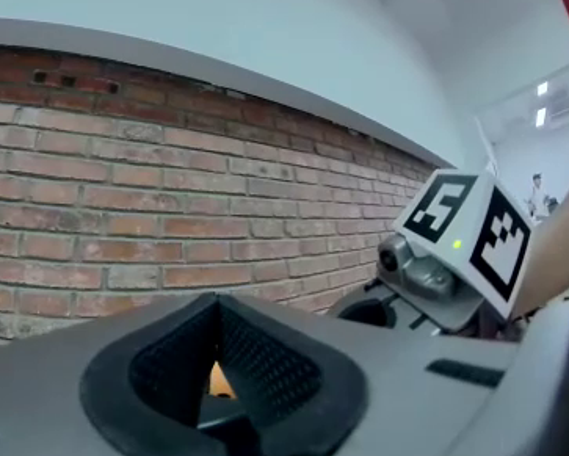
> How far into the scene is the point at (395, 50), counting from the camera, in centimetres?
Looks like 143.7cm.
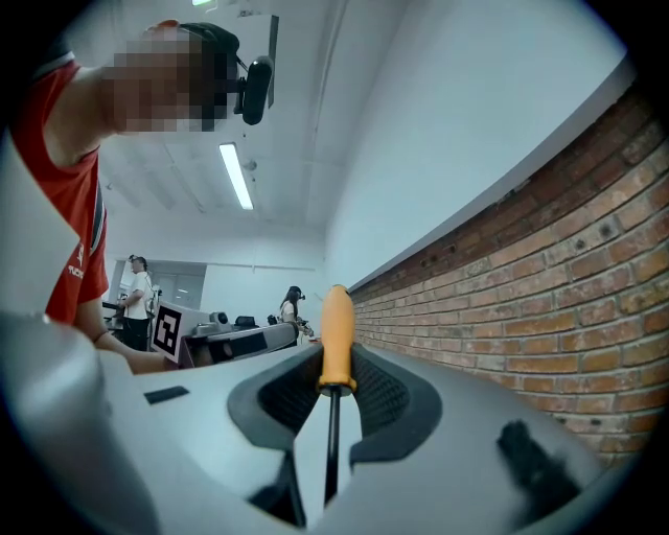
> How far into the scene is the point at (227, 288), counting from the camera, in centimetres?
Looks like 262.8cm.
